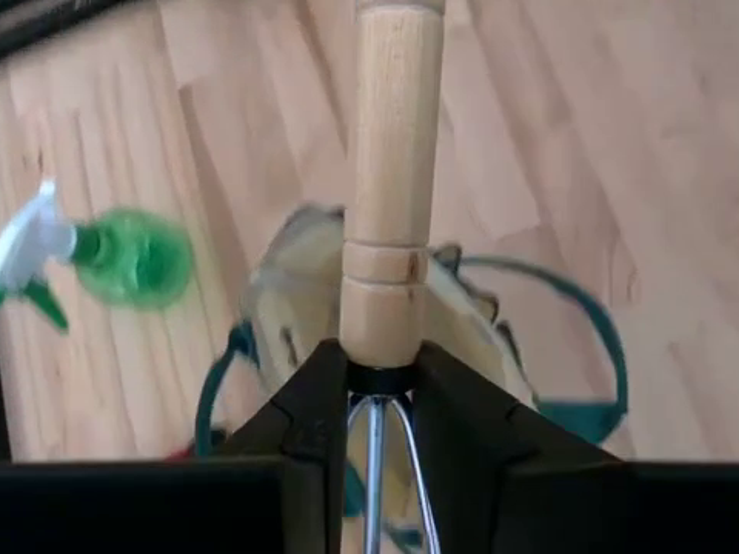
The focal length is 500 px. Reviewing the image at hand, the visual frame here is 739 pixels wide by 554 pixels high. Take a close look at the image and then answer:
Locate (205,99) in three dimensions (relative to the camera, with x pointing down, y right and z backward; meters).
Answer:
(-0.170, -0.157, -0.467)

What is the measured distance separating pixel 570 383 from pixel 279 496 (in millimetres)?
384

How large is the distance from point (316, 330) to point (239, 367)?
11.4 cm

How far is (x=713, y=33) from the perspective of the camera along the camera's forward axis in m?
0.407

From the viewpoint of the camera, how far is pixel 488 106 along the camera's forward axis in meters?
0.425

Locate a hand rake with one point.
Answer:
[388, 183]

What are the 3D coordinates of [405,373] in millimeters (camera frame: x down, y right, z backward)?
(19, 7, -99)

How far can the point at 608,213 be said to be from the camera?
1.305ft

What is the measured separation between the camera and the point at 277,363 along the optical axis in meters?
0.288

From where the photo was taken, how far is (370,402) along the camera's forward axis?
0.101 m

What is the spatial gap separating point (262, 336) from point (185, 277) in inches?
7.42

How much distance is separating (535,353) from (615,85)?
0.224m

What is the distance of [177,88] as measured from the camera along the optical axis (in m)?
0.474

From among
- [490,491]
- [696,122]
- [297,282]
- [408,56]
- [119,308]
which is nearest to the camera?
[490,491]

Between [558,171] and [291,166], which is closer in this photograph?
[558,171]

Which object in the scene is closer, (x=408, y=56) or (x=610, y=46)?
(x=408, y=56)

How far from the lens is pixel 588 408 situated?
247mm

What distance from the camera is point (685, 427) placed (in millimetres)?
367
